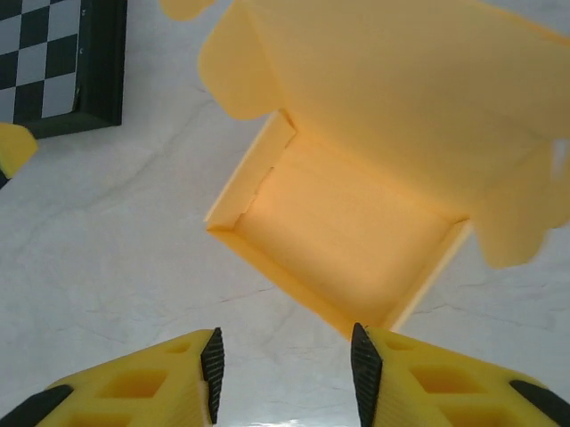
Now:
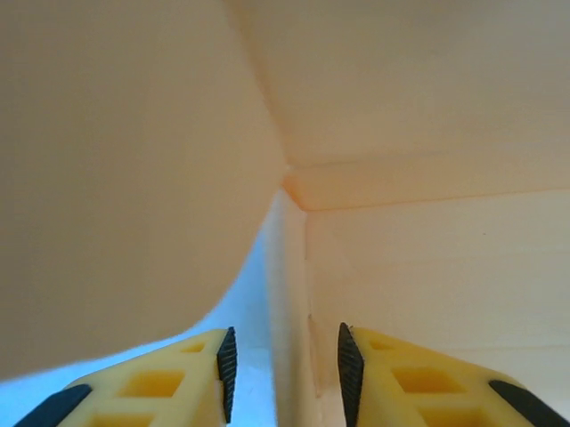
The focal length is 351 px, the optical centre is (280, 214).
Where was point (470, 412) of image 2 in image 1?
on the gripper
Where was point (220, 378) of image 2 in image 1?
on the gripper
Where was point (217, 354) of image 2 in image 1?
on the gripper
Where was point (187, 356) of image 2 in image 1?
on the gripper
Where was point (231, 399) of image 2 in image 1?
on the gripper
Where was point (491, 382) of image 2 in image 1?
on the gripper
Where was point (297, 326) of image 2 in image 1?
[241, 142]
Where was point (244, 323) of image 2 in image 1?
[223, 148]
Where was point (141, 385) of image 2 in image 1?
on the gripper
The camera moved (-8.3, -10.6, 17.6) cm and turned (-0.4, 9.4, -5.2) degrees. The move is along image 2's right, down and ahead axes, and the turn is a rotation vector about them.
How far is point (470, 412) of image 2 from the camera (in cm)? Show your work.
Same point in image 1: it moves with the camera, so can't triangulate
Estimated depth ≈ 5.6 cm
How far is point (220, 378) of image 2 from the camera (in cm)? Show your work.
Same point in image 1: it moves with the camera, so can't triangulate
Estimated depth ≈ 7.8 cm
